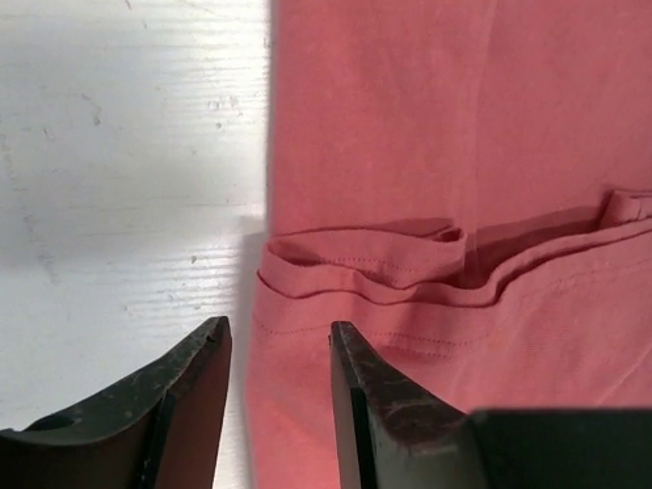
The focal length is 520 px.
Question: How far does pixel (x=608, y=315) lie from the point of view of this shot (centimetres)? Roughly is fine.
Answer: It's 26 cm away.

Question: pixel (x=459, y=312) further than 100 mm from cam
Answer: Yes

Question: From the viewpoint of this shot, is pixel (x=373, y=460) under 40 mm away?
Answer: No

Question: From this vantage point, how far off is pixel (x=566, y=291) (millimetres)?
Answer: The depth is 249 mm.

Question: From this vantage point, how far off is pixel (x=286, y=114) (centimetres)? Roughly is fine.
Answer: Somewhere near 20 cm.

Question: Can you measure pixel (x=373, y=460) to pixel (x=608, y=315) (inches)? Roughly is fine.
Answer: ~9 in

